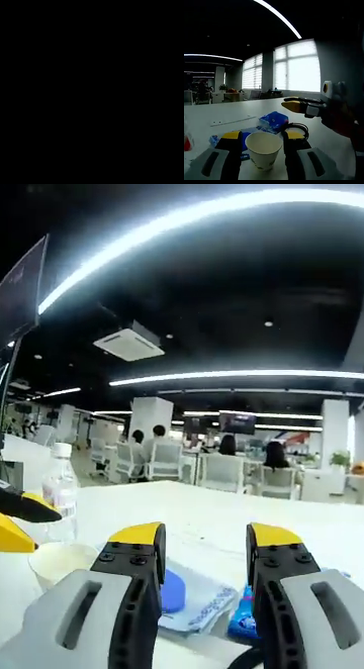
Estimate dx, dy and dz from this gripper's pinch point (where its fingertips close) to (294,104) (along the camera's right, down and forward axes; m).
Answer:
(0.072, -0.019, 0.087)

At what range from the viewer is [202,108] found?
0.494 metres

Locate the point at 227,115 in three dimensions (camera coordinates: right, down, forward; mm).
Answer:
(-316, 170, 460)

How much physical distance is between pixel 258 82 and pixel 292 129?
3.491 meters

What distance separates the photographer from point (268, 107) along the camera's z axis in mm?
774

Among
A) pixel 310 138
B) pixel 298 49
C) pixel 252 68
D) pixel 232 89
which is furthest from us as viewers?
pixel 252 68

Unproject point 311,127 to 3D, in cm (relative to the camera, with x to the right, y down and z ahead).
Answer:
(20.2, 19.0, 34.2)

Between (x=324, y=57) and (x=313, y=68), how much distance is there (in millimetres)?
538

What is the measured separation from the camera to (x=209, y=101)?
1854 millimetres

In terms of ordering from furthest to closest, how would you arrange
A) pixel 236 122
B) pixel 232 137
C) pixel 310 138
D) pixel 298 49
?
pixel 298 49, pixel 236 122, pixel 310 138, pixel 232 137

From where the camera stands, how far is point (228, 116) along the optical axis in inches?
17.34

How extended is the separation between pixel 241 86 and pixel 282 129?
4655mm

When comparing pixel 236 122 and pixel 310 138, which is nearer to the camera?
pixel 310 138

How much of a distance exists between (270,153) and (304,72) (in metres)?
2.582

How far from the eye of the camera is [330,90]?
0.561 ft

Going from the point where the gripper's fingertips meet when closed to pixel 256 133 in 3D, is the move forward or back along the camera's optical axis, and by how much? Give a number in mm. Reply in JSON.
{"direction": "forward", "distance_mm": 30}

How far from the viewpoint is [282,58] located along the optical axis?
9.599 feet

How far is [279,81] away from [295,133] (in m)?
2.947

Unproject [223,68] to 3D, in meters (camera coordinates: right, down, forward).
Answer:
(-3.490, -1.625, 4.681)

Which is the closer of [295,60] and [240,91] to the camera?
[295,60]

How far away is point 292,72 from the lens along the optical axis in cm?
267.0

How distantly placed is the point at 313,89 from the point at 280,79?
4.227ft

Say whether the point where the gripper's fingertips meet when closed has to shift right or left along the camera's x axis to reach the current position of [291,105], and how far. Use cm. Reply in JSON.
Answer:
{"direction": "right", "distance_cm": 6.5}

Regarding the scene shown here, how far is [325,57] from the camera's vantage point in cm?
184.5

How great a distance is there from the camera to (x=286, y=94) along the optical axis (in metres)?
2.753

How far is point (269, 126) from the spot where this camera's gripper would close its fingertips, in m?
0.201

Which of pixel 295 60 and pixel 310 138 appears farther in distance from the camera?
pixel 295 60
